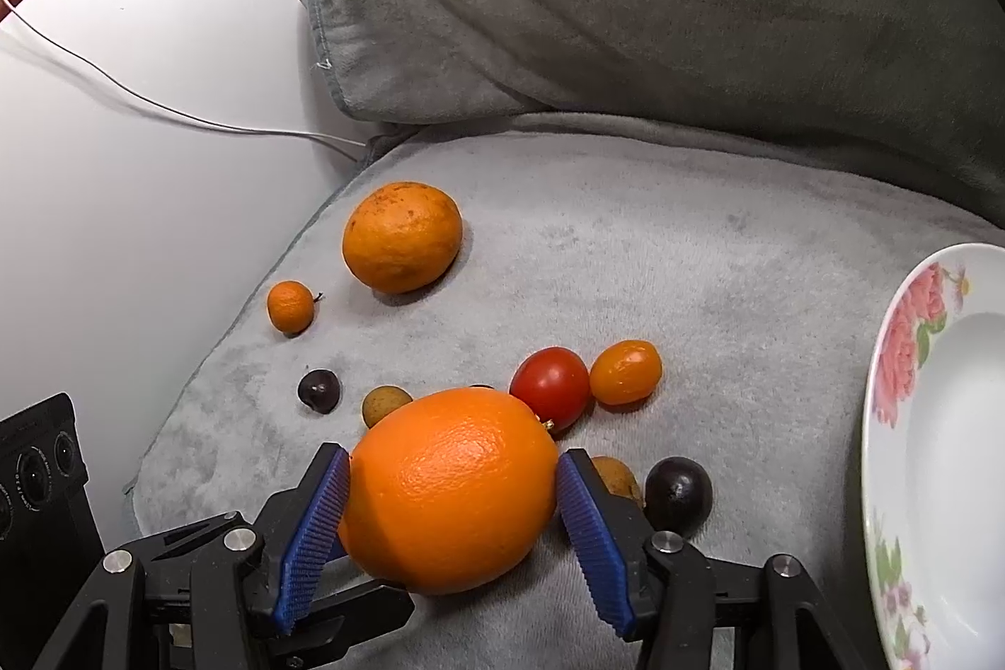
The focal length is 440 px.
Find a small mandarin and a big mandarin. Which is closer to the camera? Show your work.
Small mandarin: at (290, 307), depth ≈ 28.8 cm
Big mandarin: at (403, 236), depth ≈ 22.7 cm
Depths: 22.7 < 28.8
Answer: big mandarin
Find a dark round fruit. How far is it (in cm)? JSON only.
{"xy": [679, 489], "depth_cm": 11.3}
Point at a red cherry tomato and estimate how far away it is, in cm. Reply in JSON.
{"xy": [550, 387], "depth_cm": 15.5}
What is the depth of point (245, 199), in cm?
35.5
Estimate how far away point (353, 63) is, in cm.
31.2
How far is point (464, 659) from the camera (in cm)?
12.6
